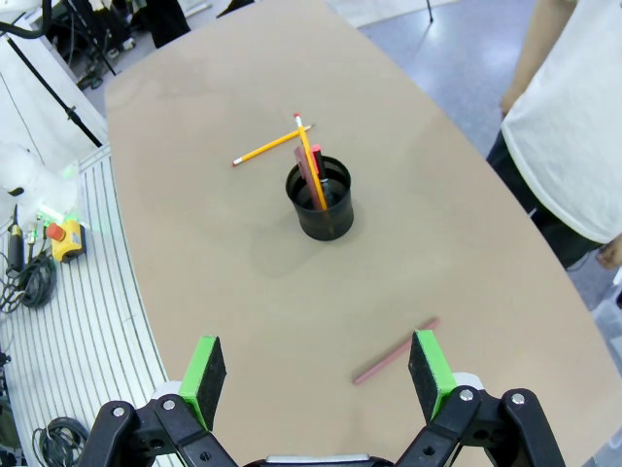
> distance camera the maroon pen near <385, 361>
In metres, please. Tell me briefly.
About 0.436 m from the camera.
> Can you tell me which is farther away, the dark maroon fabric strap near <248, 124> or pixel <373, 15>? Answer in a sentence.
This image doesn't seem to have a dark maroon fabric strap in it.
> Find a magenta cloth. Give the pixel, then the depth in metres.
No magenta cloth in view, so I can't say.
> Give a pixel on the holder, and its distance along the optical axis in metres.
<320, 204>, 0.460 m
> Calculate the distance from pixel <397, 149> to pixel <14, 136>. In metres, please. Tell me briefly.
Just about 1.707 m.
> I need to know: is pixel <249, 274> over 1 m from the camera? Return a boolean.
False
